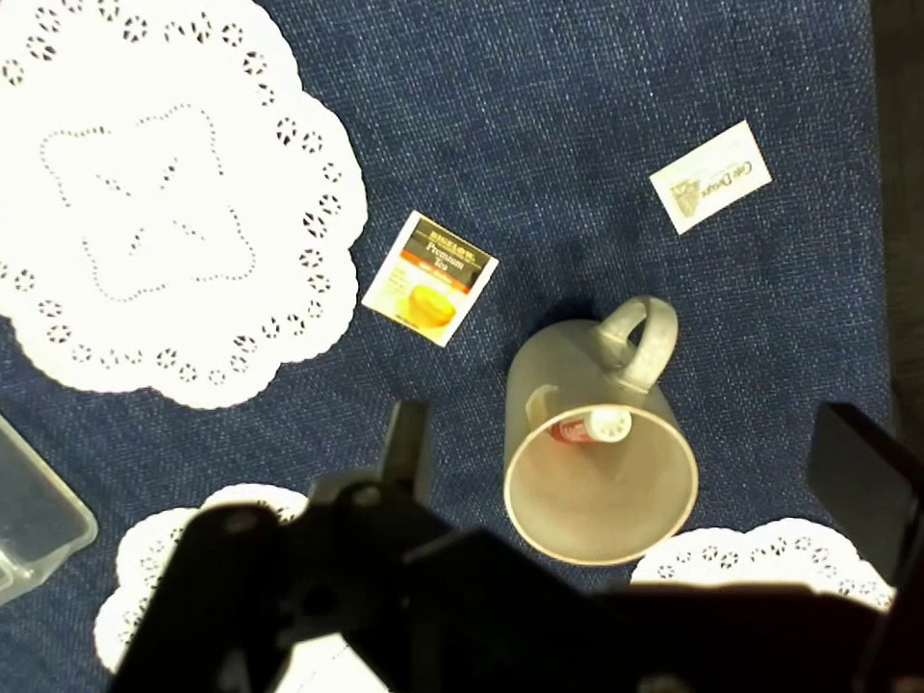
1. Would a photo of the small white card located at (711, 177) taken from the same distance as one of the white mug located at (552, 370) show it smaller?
Yes.
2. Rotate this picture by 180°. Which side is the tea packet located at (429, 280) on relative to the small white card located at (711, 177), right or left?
Right.
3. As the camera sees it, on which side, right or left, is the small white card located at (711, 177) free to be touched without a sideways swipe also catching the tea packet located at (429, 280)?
Right.
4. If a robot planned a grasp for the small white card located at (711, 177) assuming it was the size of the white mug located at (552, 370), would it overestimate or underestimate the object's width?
Overestimate.
